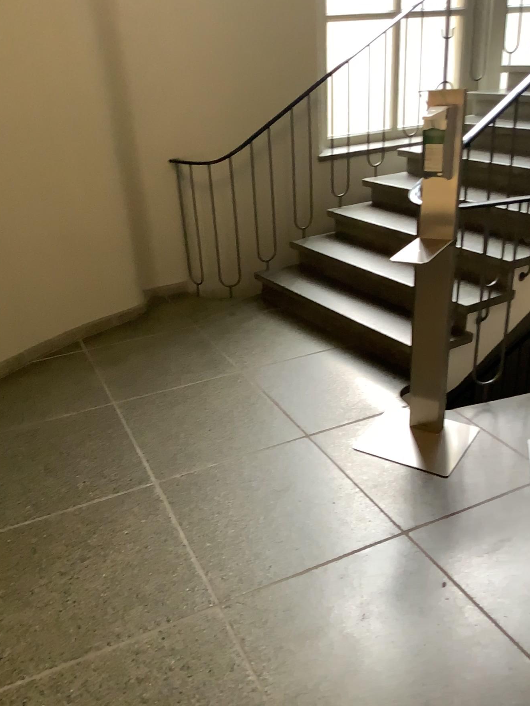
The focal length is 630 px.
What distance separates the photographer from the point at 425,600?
188cm

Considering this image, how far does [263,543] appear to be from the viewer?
215 centimetres

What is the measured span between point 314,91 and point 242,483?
320 centimetres

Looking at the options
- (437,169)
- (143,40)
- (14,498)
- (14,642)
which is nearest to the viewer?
(14,642)

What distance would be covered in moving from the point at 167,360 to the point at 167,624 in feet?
6.05

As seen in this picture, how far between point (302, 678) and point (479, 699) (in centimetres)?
45

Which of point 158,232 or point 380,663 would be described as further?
point 158,232

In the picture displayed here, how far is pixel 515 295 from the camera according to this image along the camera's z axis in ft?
10.6

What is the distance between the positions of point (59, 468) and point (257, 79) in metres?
2.96

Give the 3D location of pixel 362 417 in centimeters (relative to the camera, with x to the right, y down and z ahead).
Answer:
(44, 29, 286)

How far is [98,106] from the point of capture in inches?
142

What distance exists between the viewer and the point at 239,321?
4.00 m

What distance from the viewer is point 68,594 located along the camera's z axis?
6.46 ft

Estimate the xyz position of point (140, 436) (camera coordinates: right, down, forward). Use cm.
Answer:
(-55, 37, 281)

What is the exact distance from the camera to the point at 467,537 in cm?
211

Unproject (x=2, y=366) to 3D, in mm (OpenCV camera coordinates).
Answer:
(-1415, 76, 3420)

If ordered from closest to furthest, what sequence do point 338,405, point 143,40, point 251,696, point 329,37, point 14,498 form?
point 251,696
point 14,498
point 338,405
point 143,40
point 329,37

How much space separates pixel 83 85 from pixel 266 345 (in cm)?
176

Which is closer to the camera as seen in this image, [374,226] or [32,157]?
[32,157]

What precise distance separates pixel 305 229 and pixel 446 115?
2570 mm

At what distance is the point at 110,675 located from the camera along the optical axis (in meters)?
1.70

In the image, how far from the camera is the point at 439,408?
9.04 feet

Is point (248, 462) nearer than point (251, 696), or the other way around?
point (251, 696)
